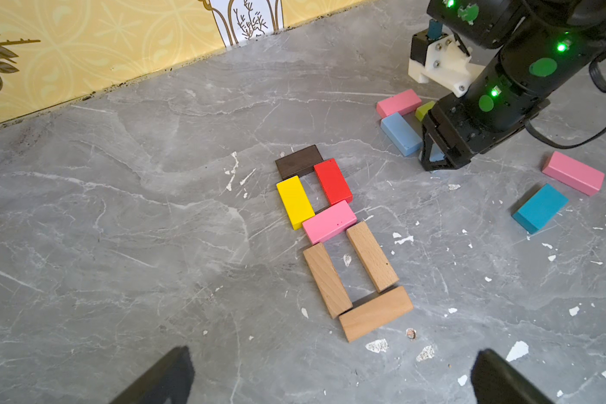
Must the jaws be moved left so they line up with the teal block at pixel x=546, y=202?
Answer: no
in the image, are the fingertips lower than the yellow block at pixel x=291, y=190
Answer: yes
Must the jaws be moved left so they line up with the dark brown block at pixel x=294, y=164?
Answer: yes
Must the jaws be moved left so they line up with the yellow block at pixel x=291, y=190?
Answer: yes
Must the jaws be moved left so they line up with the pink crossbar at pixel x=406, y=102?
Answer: no
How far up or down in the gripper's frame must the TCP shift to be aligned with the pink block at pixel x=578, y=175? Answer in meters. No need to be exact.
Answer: down by 0.05 m
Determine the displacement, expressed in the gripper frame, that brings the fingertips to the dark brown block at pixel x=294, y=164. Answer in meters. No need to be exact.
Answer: left by 0.04 m, down by 0.05 m, forward by 0.30 m
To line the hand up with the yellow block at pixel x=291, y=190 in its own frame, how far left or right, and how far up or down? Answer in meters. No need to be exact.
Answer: left by 0.04 m, down by 0.07 m
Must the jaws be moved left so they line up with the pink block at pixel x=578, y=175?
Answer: no
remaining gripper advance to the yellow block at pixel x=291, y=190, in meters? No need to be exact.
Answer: 0.27 m
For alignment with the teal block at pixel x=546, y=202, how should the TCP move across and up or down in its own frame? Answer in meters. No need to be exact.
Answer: right by 0.26 m, down by 0.07 m
